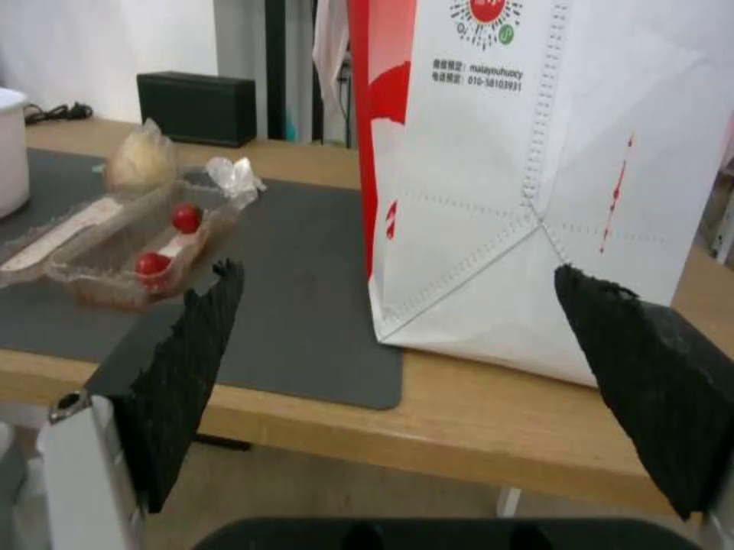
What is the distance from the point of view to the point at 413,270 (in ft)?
0.942

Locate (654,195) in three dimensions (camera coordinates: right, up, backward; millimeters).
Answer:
(180, 38, -231)

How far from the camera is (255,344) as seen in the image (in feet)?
1.001

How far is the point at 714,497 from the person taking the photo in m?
0.074

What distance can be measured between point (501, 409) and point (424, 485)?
109.3cm

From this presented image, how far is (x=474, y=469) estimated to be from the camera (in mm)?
251

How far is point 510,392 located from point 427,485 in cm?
108.3

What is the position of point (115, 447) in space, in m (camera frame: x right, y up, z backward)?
(-0.046, -0.023, -0.067)

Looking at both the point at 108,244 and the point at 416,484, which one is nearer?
the point at 108,244

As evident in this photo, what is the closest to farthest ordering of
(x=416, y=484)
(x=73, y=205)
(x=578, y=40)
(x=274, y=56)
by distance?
(x=578, y=40) < (x=73, y=205) < (x=274, y=56) < (x=416, y=484)

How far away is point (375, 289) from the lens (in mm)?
316

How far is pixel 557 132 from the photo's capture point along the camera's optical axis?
0.234 metres

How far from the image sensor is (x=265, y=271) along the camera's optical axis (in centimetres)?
39.2

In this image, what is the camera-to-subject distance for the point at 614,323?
9.7cm

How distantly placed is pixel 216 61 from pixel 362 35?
0.676 m

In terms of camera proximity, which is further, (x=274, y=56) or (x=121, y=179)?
(x=274, y=56)

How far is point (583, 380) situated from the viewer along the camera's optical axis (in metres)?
0.275

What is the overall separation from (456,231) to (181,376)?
0.217 metres

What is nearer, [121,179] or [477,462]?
[477,462]

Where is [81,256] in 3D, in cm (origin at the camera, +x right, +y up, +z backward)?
(-25.4, 1.4, -32.7)

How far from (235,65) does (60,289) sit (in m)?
0.709

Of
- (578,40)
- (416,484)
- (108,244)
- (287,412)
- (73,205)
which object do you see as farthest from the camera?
(416,484)

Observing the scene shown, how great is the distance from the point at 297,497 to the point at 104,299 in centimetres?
101.3
